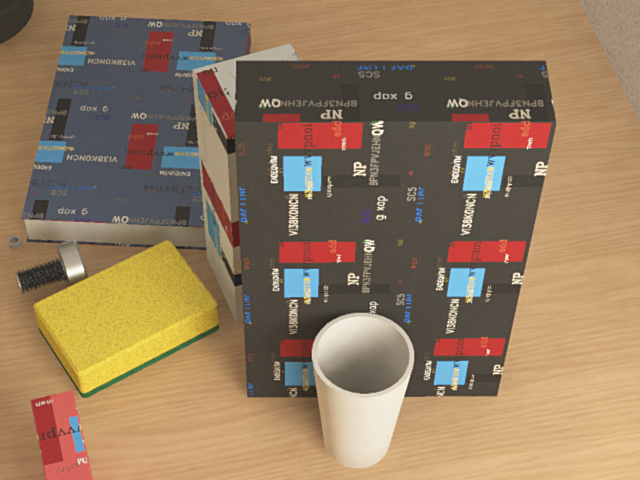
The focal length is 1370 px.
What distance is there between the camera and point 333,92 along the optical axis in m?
0.78

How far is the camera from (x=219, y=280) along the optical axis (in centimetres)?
104.1

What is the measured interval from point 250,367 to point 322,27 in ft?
1.30

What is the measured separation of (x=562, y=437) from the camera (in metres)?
0.97

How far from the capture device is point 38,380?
0.99 metres

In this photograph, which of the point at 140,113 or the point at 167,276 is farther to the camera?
the point at 140,113

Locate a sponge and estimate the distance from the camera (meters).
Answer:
(126, 318), 0.987 meters

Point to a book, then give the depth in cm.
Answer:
[126, 133], 110.7 cm

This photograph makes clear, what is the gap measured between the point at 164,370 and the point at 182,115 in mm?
232

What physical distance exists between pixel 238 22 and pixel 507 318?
1.372 feet

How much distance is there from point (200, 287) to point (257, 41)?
0.30 metres

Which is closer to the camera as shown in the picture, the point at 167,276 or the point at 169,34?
the point at 167,276

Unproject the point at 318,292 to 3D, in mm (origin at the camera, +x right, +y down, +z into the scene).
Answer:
(-1, 34, 886)

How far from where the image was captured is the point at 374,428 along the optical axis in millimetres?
901

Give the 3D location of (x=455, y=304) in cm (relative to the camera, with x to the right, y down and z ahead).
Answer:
(8.9, 4.2, 89.9)

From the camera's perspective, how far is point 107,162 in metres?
1.09

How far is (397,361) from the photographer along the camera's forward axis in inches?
35.86

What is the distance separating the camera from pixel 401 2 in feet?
4.11

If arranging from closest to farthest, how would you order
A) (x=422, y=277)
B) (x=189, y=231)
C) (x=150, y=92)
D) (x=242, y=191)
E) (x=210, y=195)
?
(x=242, y=191) < (x=422, y=277) < (x=210, y=195) < (x=189, y=231) < (x=150, y=92)
